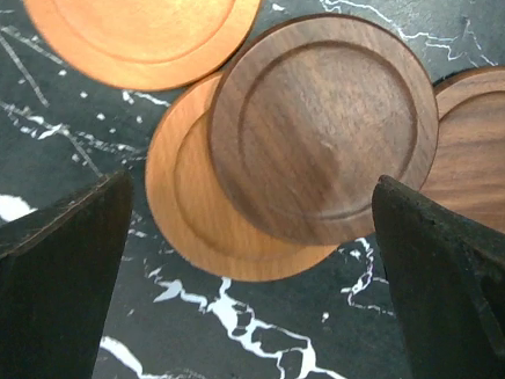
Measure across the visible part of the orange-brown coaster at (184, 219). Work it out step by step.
Actual size ≈ 8.3 cm
Opposite edges: (166, 111), (275, 279)
Size in the image = √((275 - 166)² + (279 - 111)²) = 200 px
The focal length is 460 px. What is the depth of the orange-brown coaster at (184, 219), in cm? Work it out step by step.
Depth = focal length × actual size / size in the image = 460 × 8.3 / 200 = 19.1 cm
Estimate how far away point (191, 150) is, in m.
0.18
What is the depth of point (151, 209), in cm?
17.9
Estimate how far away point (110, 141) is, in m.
0.18
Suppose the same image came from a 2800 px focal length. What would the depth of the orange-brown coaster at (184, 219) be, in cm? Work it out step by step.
Depth = focal length × actual size / size in the image = 2800 × 8.3 / 200 = 116.2 cm
